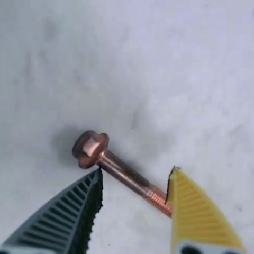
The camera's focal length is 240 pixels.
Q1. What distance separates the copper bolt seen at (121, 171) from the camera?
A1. 126 mm.

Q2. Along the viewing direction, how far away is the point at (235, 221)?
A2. 158 mm.

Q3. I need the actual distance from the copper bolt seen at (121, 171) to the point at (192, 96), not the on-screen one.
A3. 57 mm.

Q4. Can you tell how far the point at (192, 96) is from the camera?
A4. 134 mm.

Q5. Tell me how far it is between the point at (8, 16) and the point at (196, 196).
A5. 113 mm.

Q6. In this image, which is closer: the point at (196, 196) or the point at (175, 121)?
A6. The point at (196, 196).

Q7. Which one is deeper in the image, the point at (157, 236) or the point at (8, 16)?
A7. The point at (157, 236).

